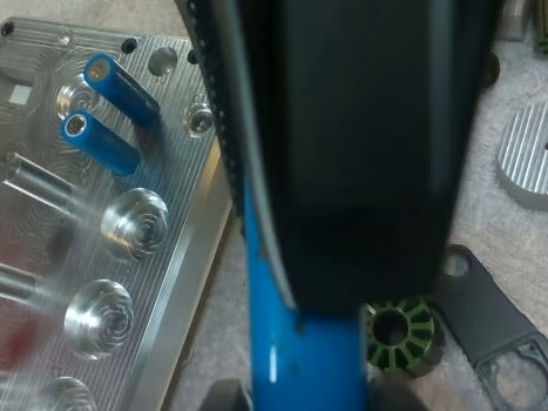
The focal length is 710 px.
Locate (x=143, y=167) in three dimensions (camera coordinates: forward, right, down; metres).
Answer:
(0.375, -0.068, -0.020)

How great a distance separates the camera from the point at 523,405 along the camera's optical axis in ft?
1.07

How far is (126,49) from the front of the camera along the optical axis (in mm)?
404

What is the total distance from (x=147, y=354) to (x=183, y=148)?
0.345 ft

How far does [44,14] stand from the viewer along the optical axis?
0.51m

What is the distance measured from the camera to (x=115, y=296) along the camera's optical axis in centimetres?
35.9

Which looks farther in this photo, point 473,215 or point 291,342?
point 473,215

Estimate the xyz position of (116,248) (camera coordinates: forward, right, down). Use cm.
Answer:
(36.7, -8.1, 2.2)

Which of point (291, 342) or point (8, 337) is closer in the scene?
point (291, 342)

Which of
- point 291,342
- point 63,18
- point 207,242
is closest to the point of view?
point 291,342

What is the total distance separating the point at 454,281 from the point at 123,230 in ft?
0.55

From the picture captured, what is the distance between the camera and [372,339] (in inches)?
12.79

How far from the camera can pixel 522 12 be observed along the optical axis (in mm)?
365

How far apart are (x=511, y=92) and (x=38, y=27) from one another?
10.84 inches

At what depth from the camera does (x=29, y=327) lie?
1.208ft

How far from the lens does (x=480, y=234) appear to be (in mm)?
360

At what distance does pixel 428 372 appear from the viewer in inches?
13.60

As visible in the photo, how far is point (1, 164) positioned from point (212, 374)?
15.3 centimetres

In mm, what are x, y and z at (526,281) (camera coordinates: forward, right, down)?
(346, 122, 37)

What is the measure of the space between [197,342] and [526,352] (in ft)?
0.56

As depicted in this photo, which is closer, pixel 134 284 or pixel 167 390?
pixel 134 284

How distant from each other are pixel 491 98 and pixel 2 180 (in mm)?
254

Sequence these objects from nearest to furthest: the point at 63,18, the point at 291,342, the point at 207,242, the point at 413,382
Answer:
the point at 291,342 → the point at 413,382 → the point at 207,242 → the point at 63,18
